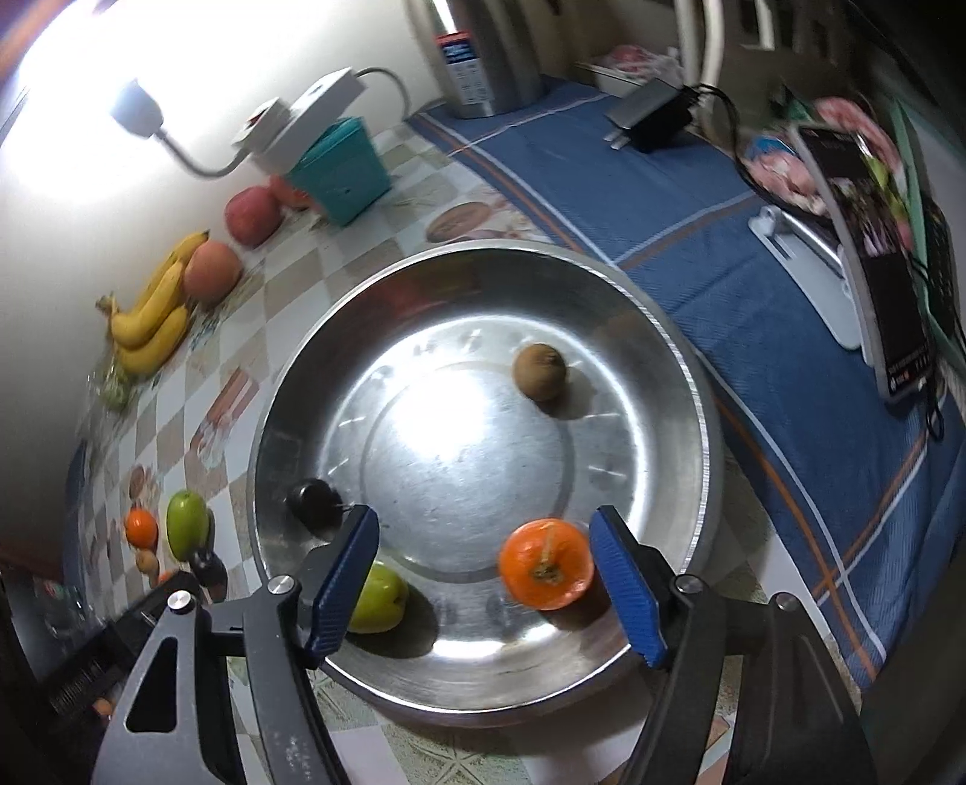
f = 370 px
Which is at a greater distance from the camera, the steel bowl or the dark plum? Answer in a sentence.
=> Given the steel bowl and the dark plum, the farther one from the lens is the dark plum.
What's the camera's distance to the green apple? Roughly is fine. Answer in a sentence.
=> The range from the camera to the green apple is 14 centimeters.
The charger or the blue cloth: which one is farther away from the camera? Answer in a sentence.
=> Comparing the charger with the blue cloth, the object at greater depth is the charger.
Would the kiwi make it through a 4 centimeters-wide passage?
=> Yes.
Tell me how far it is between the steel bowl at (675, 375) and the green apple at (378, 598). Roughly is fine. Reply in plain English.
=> Straight-line distance, the steel bowl to the green apple: 16 centimeters.
